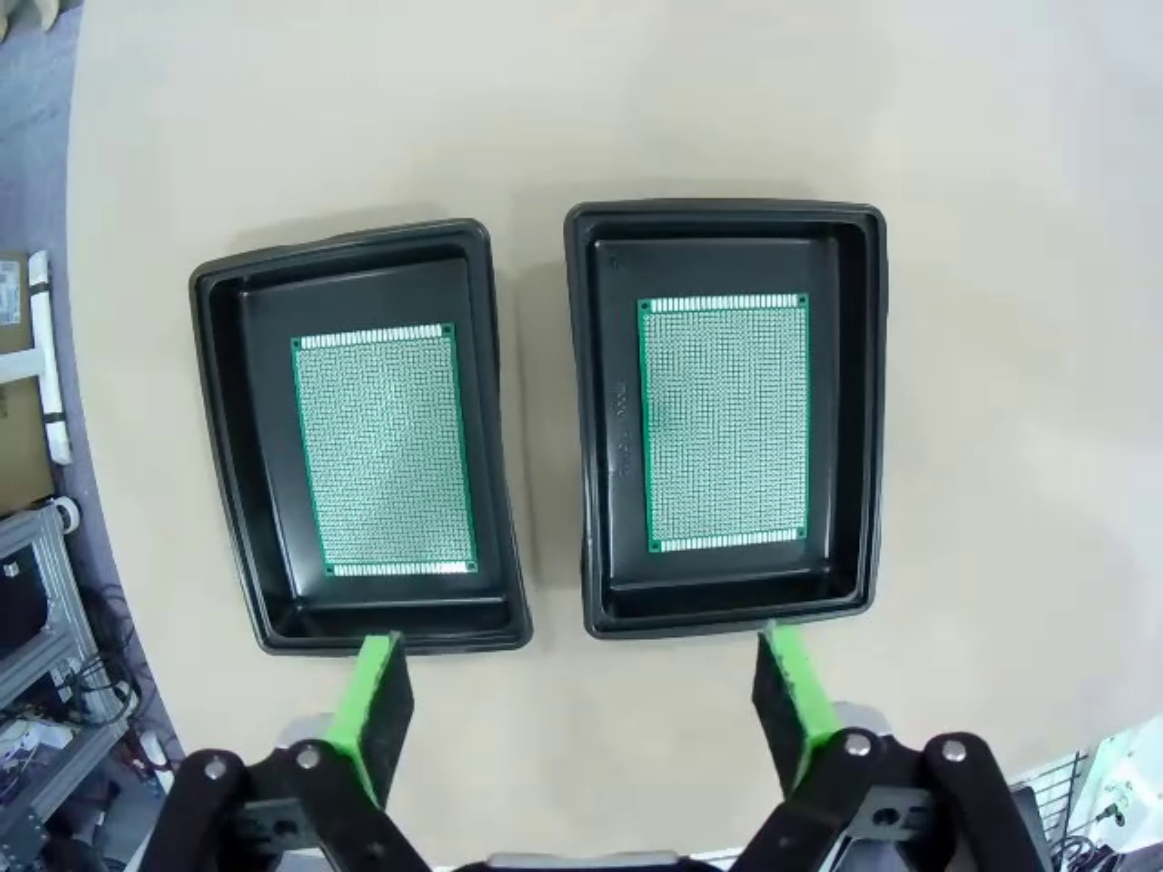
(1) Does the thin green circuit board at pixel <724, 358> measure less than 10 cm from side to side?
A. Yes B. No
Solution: A. Yes
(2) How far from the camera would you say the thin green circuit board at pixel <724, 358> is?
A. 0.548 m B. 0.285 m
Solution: B. 0.285 m
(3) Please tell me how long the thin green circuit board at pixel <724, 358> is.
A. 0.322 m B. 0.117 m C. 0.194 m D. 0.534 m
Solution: B. 0.117 m
